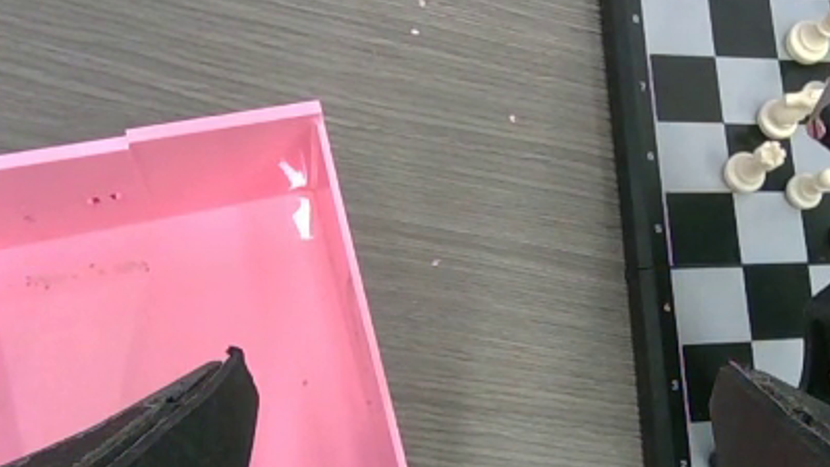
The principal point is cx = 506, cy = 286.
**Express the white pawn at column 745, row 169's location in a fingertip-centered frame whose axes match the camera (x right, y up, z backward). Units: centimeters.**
10.4, 6.8, -19.4

